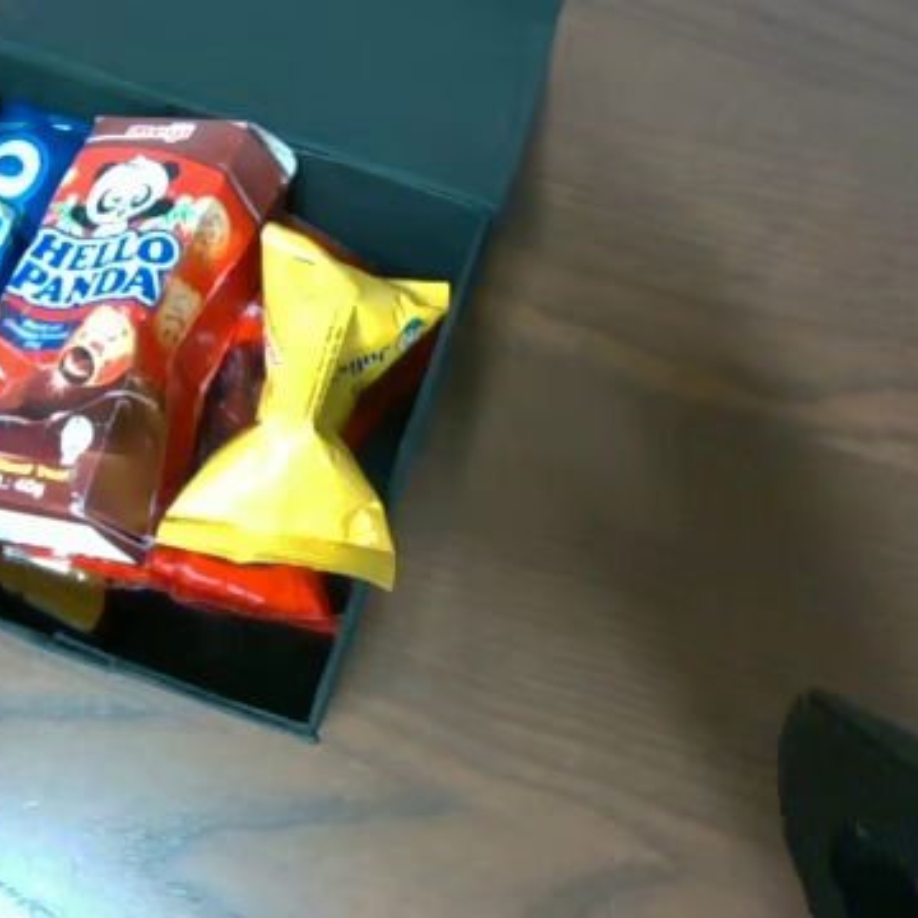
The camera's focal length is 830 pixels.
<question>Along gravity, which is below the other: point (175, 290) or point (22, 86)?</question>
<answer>Point (22, 86).</answer>
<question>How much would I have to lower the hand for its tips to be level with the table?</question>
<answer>217 mm.</answer>
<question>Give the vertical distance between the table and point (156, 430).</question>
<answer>95 mm.</answer>
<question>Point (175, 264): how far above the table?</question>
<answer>101 mm.</answer>
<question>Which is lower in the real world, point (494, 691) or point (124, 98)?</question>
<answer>Point (494, 691).</answer>
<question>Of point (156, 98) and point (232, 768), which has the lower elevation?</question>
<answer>Point (232, 768).</answer>
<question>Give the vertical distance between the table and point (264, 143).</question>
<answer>88 mm.</answer>
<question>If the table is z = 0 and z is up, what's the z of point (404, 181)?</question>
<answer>82 mm.</answer>
